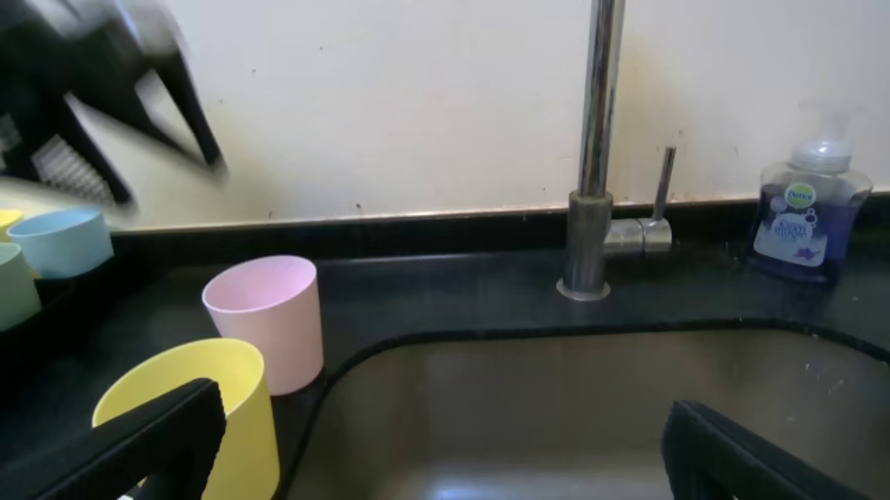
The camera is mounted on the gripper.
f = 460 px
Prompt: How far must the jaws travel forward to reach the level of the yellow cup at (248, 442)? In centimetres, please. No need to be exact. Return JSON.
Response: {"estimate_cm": 8}

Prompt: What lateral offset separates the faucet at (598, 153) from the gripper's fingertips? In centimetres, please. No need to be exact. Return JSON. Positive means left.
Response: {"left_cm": -12}

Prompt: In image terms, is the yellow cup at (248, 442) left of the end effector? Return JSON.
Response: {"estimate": true}

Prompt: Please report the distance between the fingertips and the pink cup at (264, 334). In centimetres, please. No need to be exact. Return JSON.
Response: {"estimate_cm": 23}

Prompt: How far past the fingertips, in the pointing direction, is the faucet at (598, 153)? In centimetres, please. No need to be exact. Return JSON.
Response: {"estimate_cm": 29}

